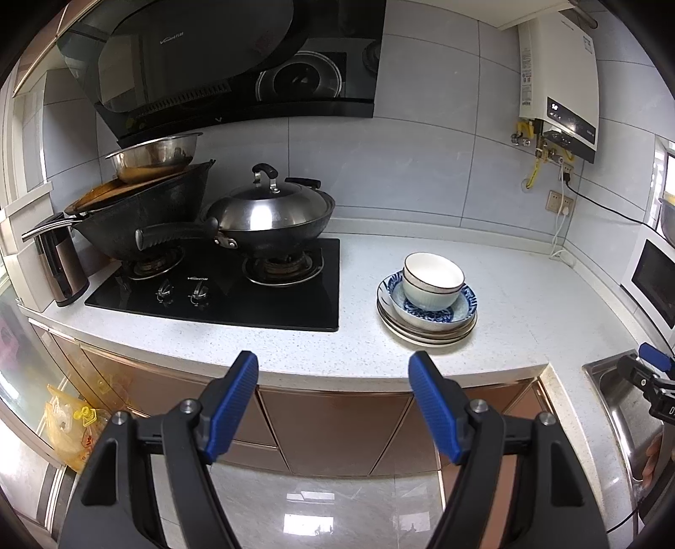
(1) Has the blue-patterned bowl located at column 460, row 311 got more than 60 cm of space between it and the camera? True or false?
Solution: False.
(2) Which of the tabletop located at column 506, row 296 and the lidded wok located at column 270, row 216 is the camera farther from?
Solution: tabletop
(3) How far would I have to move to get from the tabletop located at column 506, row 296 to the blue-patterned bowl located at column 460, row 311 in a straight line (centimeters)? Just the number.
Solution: 24.4
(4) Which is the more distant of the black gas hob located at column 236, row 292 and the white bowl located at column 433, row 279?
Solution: black gas hob
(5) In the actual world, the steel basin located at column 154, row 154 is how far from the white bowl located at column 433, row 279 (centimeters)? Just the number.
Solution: 61.7
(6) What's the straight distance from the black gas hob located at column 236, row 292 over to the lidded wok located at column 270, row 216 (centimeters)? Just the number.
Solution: 18.1
